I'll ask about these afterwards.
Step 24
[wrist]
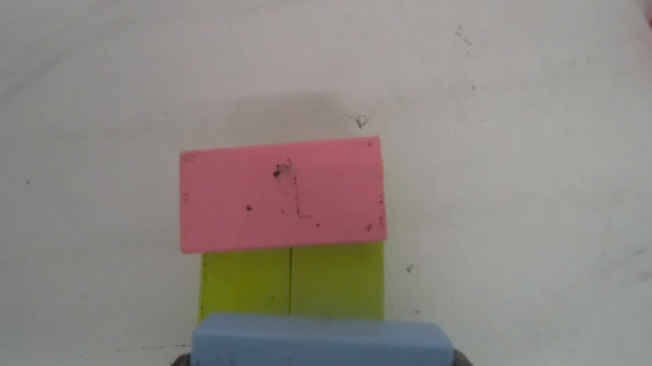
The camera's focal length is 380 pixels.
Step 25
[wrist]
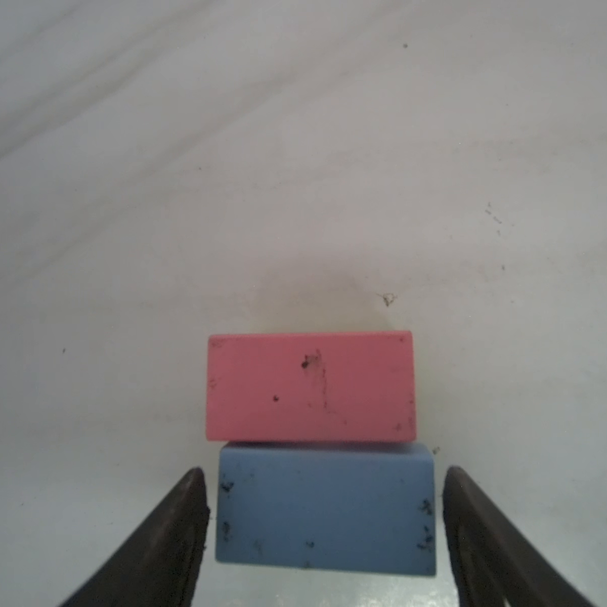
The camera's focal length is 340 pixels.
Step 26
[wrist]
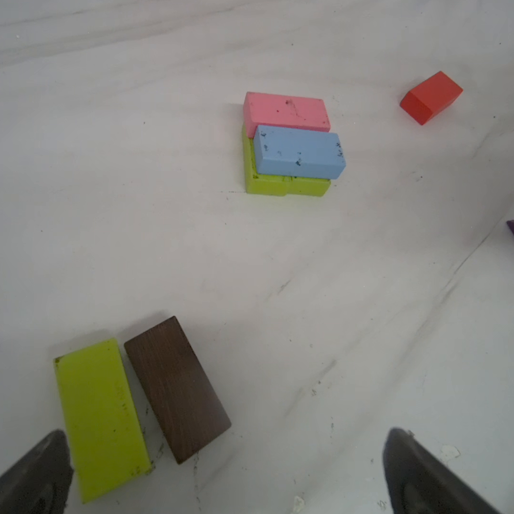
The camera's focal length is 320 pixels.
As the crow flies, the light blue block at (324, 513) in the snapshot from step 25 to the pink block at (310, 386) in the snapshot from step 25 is 3.2 centimetres.
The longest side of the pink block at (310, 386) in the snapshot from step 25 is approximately 6.1 centimetres.
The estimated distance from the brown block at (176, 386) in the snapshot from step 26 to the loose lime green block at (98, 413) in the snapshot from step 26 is 3.7 centimetres.
